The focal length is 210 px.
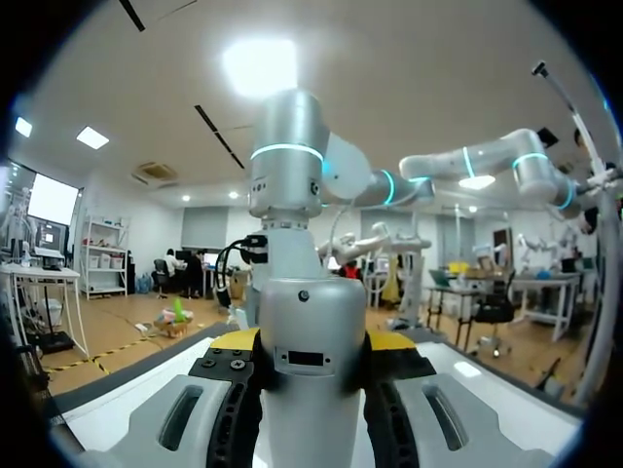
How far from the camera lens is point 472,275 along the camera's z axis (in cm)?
322.3

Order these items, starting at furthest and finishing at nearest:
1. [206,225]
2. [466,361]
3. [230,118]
[206,225] → [230,118] → [466,361]

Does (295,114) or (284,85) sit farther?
(284,85)

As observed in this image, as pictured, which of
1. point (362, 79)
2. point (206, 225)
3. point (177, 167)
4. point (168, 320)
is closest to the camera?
point (362, 79)

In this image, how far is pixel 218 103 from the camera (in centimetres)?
174.9

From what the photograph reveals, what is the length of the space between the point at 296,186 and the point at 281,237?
6.1cm

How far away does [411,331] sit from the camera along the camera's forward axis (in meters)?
0.551

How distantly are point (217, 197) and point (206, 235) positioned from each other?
99.9 cm

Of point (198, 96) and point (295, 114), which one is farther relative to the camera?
point (198, 96)

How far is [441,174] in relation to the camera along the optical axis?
1.673 ft

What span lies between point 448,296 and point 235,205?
5080 millimetres

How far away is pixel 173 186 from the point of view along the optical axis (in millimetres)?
3761

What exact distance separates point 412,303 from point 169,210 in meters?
5.734

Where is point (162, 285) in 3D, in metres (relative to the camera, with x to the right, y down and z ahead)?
(-3.542, 1.017, 3.699)

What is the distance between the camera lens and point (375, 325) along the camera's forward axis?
2.883 metres

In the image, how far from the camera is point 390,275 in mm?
4068

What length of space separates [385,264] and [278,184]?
502.1 centimetres

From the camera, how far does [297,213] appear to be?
0.798 feet

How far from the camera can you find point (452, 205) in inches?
167.23

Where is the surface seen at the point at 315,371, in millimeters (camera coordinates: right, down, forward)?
(0, 52, 71)

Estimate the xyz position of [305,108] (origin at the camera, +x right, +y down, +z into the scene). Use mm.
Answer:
(-15, -180, 240)

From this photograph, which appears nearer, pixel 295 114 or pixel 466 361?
pixel 295 114

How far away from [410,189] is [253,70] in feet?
5.707
